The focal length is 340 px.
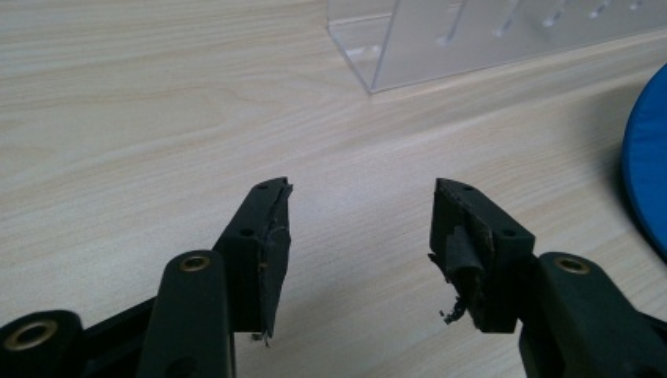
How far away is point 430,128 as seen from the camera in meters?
0.186

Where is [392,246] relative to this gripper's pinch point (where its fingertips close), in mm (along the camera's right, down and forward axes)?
(16, 17, 35)

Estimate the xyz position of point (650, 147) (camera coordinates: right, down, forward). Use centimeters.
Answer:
(16.5, -2.2, 17.7)

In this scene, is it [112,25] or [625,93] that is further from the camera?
[625,93]

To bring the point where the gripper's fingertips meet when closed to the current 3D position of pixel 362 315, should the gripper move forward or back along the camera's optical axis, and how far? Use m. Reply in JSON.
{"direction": "forward", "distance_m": 0.018}

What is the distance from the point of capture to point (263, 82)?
0.620ft

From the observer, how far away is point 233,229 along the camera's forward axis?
0.076 metres

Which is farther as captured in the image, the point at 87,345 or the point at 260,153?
the point at 260,153

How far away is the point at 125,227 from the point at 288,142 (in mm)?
80

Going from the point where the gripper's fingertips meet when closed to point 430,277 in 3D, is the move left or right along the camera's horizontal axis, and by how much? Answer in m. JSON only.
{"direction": "right", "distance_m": 0.031}

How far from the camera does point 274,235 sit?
8.1 centimetres

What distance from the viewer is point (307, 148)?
169mm

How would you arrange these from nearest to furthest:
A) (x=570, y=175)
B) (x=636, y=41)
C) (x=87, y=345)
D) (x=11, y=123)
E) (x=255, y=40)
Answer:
(x=87, y=345), (x=11, y=123), (x=570, y=175), (x=255, y=40), (x=636, y=41)

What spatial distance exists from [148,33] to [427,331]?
0.215 m

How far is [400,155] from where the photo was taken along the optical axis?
17.4cm

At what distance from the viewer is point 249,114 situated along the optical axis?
0.176m

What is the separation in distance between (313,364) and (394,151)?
10.5 cm

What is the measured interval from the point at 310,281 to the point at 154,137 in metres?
0.101

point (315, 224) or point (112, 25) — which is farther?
point (112, 25)

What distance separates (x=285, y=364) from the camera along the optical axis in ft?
0.394

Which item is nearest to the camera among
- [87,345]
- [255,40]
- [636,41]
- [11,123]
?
[87,345]

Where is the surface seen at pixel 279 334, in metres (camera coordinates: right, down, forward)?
(-0.020, 0.053, 0.125)

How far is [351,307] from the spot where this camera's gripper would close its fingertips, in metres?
0.043

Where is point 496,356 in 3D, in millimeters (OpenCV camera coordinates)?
(62, 64, 130)

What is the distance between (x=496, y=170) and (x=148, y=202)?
0.167m

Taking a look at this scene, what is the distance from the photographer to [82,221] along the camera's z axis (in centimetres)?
13.7

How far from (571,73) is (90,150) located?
28.6cm
